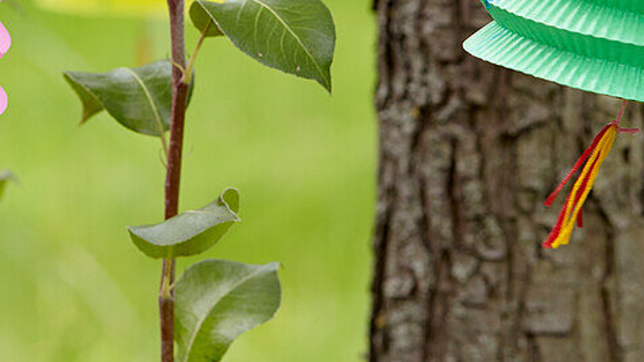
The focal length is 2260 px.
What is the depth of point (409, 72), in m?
1.03
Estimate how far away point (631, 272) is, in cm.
103.1
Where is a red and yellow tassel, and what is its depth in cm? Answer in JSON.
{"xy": [582, 183], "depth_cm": 82.4}
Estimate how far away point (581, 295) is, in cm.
102.6
